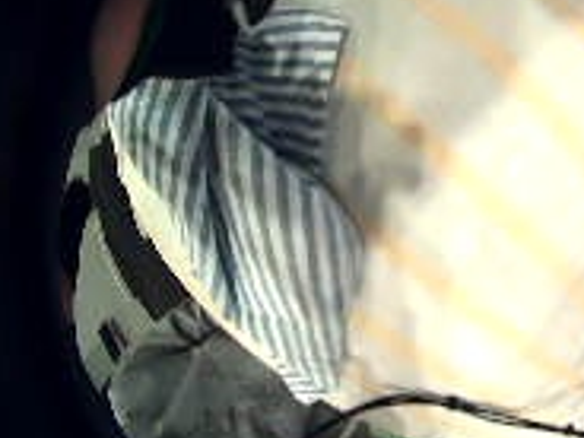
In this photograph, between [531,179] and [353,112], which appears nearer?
[531,179]

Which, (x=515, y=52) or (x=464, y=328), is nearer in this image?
(x=515, y=52)

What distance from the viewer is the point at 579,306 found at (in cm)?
9.3

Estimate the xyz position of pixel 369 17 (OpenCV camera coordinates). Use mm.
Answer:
(31, -129, 134)

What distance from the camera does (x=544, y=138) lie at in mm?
90

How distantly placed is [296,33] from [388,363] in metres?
0.255

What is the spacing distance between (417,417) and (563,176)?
0.834 feet

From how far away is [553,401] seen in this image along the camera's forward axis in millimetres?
114

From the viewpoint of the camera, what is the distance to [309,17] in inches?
5.74

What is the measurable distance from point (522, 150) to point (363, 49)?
119 mm

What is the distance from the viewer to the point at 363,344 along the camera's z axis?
0.641 feet

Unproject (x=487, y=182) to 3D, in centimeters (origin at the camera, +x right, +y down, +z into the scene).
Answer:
(10.8, -2.1, 11.6)

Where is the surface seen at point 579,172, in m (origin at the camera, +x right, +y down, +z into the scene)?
(0.159, -0.028, 0.080)

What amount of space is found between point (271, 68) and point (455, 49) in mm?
121

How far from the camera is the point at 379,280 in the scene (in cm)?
17.1

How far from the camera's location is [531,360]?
0.122 meters

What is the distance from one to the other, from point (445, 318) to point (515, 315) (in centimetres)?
5.2

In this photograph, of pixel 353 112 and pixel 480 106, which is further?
pixel 353 112

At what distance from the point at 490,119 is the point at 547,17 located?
8.4 centimetres

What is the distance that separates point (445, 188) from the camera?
131 mm

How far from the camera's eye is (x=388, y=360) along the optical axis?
0.617ft
